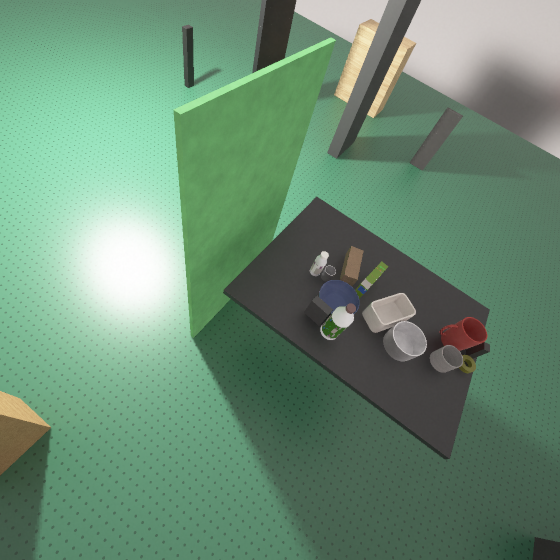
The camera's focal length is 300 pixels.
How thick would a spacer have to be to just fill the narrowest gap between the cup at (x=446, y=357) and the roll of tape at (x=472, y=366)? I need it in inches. ~1.3 in.
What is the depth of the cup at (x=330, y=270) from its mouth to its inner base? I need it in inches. ~1.8 in.
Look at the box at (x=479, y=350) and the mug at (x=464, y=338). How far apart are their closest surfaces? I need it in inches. ~0.7 in.
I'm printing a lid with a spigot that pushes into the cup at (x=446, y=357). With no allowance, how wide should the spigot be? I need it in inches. ~3.0 in.
